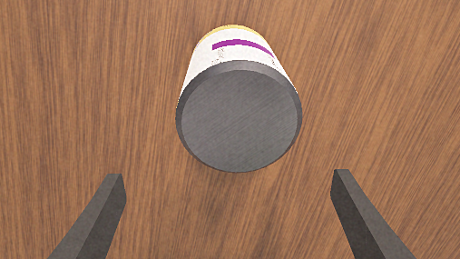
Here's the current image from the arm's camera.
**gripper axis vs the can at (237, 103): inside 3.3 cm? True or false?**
true

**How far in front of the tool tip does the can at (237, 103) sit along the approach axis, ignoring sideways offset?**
4.7 cm

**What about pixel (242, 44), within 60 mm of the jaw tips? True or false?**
false

